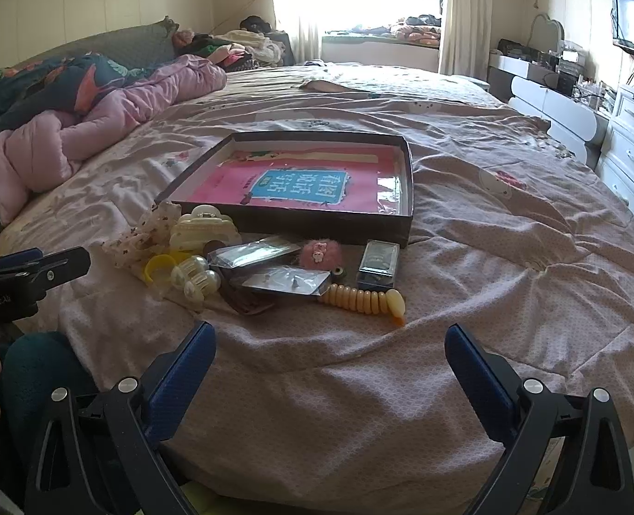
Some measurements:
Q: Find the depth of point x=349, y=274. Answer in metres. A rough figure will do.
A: 0.26 m
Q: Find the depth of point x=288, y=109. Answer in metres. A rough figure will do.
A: 0.62 m
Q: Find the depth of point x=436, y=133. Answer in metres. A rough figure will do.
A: 0.50 m
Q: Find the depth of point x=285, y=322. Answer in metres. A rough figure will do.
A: 0.21 m
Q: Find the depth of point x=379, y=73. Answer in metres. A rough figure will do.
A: 1.20 m
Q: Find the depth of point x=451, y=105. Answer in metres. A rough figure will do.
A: 0.63 m
